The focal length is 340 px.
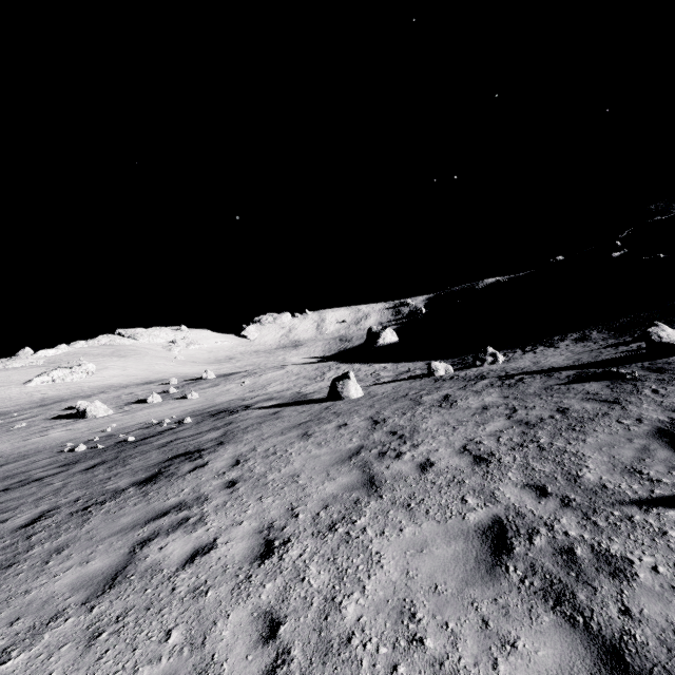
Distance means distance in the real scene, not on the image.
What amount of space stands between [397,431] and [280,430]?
4261 mm

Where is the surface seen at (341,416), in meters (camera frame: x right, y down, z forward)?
(0.13, 2.75, 11.80)

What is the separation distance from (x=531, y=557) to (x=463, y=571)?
80cm

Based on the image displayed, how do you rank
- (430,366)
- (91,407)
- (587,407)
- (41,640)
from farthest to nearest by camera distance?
(91,407) > (430,366) > (587,407) > (41,640)

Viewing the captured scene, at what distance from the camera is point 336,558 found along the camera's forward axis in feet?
14.4

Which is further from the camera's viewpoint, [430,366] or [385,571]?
[430,366]

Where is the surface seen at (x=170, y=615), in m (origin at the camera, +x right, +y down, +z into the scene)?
(-1.91, 3.17, 3.85)

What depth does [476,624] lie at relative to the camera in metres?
3.19

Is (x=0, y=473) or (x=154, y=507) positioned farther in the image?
(x=0, y=473)

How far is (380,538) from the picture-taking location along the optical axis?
4641 millimetres

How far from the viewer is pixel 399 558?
4.21m

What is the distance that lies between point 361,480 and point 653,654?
4339 mm

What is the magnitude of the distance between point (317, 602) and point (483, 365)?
58.7 feet

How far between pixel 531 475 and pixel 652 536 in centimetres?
178

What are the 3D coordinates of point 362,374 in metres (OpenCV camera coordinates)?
(2.25, 3.41, 30.70)

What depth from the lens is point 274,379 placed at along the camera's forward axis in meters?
35.6

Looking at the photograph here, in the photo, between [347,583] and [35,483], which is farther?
[35,483]

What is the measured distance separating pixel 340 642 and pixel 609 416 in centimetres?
707

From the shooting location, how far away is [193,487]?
7.44 metres

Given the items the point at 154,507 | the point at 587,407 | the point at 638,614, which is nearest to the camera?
the point at 638,614

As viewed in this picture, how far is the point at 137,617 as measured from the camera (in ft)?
12.8

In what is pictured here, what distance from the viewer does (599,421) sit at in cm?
701

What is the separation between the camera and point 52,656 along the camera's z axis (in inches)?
139
